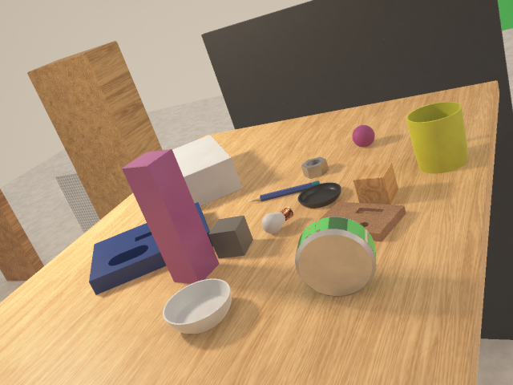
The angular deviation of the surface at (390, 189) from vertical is 1°.
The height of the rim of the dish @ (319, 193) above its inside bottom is 8 millimeters.
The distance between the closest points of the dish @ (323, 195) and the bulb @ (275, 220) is 29 millimeters.
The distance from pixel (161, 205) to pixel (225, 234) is 109 millimeters.
